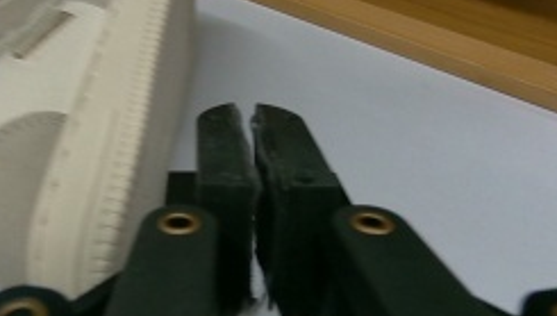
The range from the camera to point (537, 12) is 0.278 meters.
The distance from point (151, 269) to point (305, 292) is 0.030 meters.
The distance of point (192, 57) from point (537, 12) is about 0.186 meters.
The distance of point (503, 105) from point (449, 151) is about 0.041 meters.
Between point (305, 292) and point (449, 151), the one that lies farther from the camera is point (449, 151).
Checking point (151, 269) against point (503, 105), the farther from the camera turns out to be point (503, 105).
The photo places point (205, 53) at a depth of 0.244 meters.
